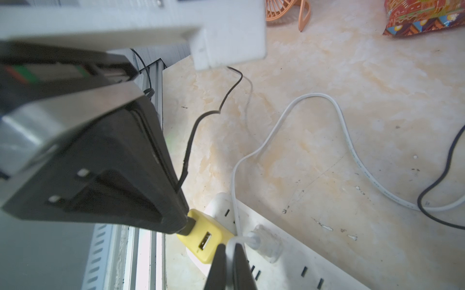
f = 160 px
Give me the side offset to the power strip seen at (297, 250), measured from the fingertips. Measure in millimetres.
Best guess: 60 mm right.
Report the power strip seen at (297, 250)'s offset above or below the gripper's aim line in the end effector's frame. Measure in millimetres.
The gripper should go 53 mm down.
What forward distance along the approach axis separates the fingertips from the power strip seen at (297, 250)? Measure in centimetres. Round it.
Approximately 3 cm.
